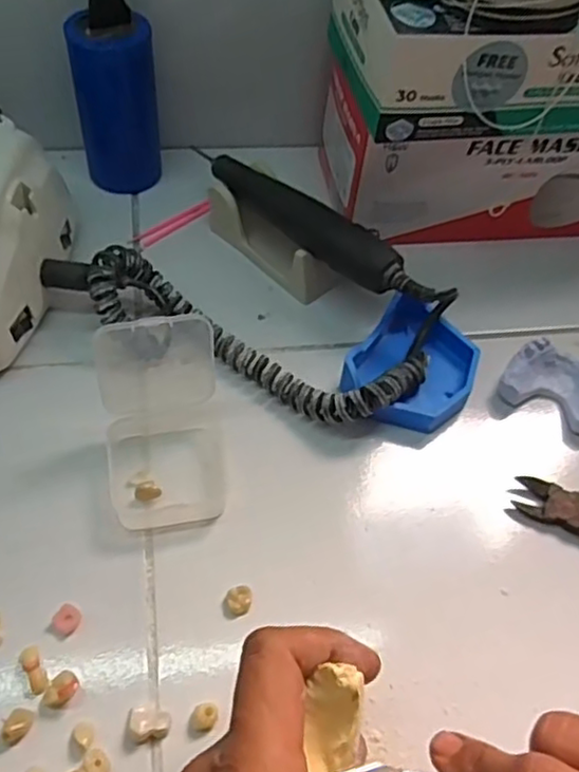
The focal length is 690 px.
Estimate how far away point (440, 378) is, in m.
0.371
